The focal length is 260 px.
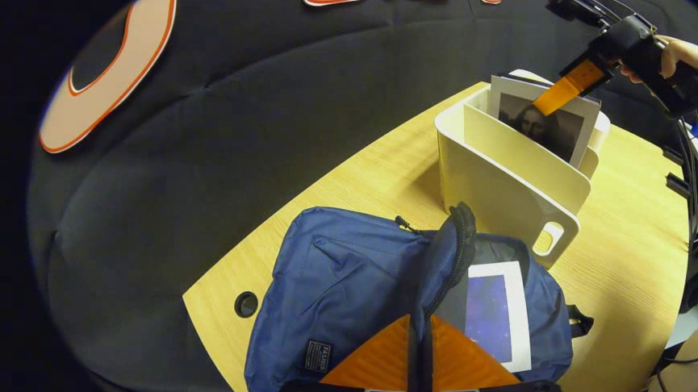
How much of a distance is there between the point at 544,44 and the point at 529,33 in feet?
0.26

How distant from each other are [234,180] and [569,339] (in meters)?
0.57

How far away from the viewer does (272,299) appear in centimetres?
29.2

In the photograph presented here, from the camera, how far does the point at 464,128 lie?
372 millimetres

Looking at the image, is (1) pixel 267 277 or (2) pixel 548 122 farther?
(1) pixel 267 277

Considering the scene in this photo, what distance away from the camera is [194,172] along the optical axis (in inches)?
13.94

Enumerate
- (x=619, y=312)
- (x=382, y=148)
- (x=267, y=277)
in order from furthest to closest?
1. (x=382, y=148)
2. (x=267, y=277)
3. (x=619, y=312)

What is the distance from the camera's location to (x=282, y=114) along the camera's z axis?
0.40 meters

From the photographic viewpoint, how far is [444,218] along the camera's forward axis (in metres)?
0.44

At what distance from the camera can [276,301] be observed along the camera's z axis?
0.29 m

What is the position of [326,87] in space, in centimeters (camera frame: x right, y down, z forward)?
(-5.0, -21.8, 42.4)

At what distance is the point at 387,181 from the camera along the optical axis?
1.756 ft

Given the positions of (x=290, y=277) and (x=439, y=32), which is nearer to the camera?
(x=290, y=277)

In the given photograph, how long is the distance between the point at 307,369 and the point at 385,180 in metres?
0.42

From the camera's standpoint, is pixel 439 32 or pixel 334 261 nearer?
pixel 334 261

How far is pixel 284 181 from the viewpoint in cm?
50.3

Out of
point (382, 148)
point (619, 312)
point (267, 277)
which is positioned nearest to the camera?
point (619, 312)

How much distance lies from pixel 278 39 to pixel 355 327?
444mm

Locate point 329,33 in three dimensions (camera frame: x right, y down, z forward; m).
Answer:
(-0.052, -0.299, 0.345)

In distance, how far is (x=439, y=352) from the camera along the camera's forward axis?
8.9 centimetres

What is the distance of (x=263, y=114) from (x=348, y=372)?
0.40m

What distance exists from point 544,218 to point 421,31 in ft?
1.62

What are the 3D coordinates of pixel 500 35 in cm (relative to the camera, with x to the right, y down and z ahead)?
(44.1, -62.9, 58.5)
